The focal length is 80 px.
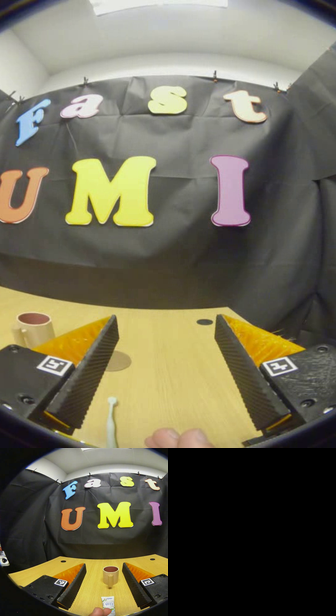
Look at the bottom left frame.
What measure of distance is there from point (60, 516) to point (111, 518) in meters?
0.56

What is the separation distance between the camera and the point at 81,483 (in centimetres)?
80.9

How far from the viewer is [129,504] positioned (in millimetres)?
597

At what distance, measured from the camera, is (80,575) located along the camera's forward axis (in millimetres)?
106

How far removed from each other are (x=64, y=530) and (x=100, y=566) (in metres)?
0.54

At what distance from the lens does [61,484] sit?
0.90 meters

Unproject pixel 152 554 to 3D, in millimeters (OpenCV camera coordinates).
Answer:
(652, 263, 469)

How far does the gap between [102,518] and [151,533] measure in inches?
20.04

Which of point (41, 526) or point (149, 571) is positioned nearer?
point (149, 571)

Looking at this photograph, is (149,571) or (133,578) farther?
(149,571)

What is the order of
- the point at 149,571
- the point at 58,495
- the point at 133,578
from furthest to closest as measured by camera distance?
the point at 58,495, the point at 149,571, the point at 133,578

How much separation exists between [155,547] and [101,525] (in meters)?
0.62

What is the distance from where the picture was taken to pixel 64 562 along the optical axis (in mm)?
573

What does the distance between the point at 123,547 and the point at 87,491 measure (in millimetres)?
815

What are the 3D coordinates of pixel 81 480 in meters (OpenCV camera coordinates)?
(-0.104, -0.798, 0.821)

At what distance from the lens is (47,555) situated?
2.612ft

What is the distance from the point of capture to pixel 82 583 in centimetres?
28.8

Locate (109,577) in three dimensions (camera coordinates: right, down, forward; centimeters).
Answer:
(8.0, 19.1, 21.9)

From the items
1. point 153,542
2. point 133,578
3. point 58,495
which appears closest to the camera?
point 133,578

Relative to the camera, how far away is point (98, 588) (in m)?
0.23

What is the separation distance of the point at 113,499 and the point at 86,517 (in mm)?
353

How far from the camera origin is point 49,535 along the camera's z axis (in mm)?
818

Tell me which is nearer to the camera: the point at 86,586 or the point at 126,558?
the point at 86,586
